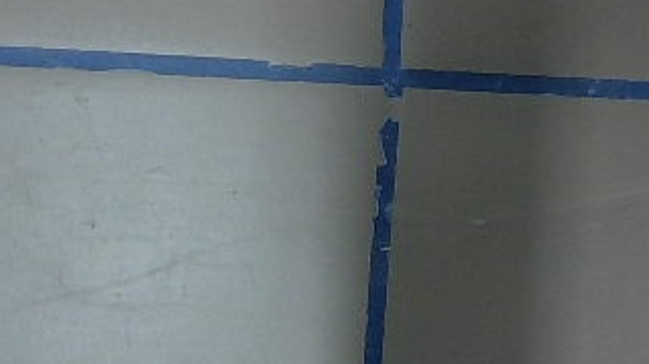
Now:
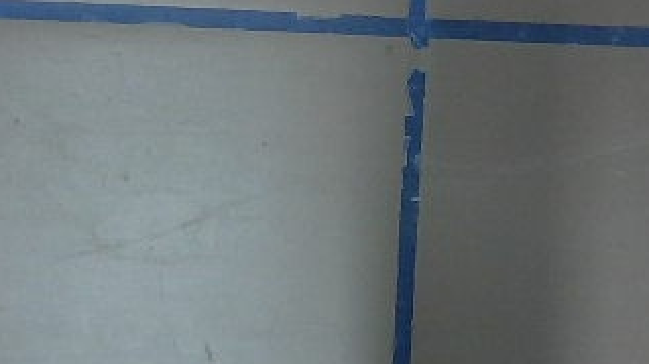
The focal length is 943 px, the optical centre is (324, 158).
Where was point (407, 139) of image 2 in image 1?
[379, 188]
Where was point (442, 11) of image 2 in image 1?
[416, 60]
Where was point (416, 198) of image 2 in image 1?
[387, 247]
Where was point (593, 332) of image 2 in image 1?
out of view
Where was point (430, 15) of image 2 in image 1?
[404, 64]
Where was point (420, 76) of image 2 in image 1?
[393, 125]
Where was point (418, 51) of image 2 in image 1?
[391, 101]
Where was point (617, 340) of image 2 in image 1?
out of view
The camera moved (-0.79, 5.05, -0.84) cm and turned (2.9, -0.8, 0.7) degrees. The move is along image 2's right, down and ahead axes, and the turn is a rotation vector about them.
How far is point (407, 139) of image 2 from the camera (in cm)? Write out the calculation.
In image 1: (379, 188)
Lens distortion: small
Without the rotation = (379, 188) rotated by (-2.9, 0.8, -0.7) degrees = (393, 235)
Parallax in y = 235 − 139 = 96 px
Pixels from centre = 235 − 158 = 77 px
Depth = (focal length × move down − pixels from centre × move ahead) / parallax = (943 × 5.05 − 77 × (-0.84)) / 96 = (4762.15 − (-64.68)) / 96 = 4826.83 / 96 = 50.3 cm
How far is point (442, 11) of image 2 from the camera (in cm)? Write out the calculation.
In image 1: (416, 60)
Lens distortion: small
Without the rotation = (416, 60) rotated by (-2.9, 0.8, -0.7) degrees = (428, 107)
Parallax in y = 107 − 11 = 96 px
Pixels from centre = 107 − 158 = -51 px
Depth = (focal length × move down − pixels from centre × move ahead) / parallax = (943 × 5.05 − (-51) × (-0.84)) / 96 = (4762.15 − 42.84) / 96 = 4719.31 / 96 = 49.2 cm
